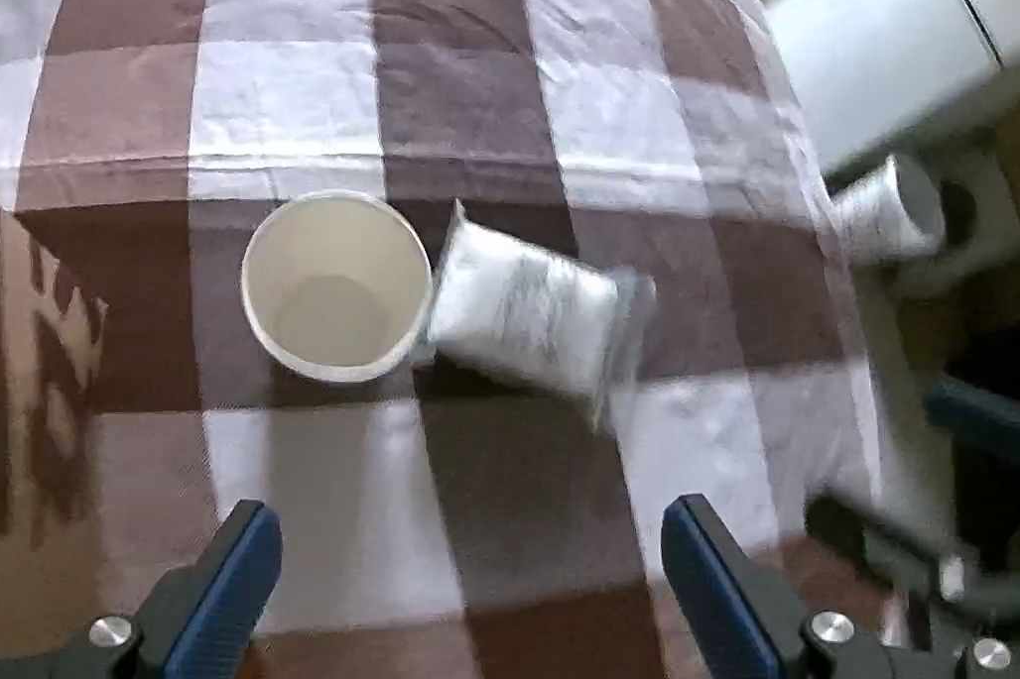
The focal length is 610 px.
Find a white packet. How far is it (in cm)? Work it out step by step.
Location: (518, 312)
Edges: (512, 379), (560, 254)
Span in pixels = √((560 − 512)² + (379 − 254)²) = 134 px
True span ≈ 6.5 cm
Depth = focal length × true span / span in pixels = 610 × 6.5 / 134 = 29.6 cm
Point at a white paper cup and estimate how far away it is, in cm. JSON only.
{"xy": [887, 214], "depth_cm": 115.0}
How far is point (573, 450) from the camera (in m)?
0.308
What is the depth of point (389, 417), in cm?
28.6
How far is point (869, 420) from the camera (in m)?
0.374
